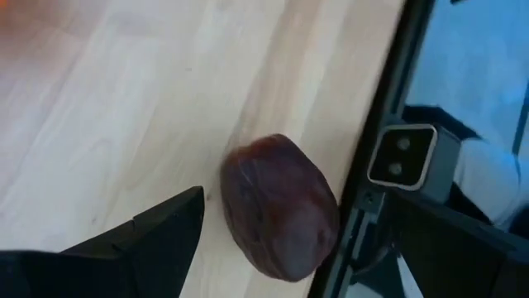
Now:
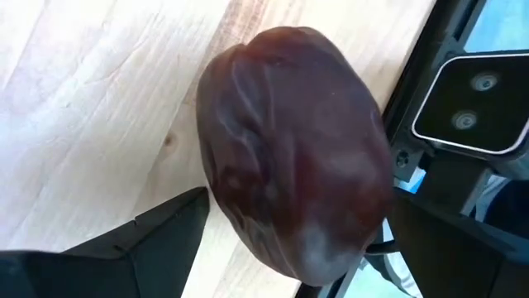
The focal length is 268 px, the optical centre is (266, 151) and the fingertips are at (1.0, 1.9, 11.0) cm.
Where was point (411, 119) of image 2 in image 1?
[367, 170]
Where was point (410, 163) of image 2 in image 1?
[375, 200]
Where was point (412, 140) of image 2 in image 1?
[370, 184]
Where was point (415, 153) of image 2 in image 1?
[377, 193]
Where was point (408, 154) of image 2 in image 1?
[372, 194]
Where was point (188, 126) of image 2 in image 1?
[217, 192]
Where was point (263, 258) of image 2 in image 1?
[260, 267]
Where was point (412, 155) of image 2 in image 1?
[375, 195]
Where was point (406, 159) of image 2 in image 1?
[370, 198]
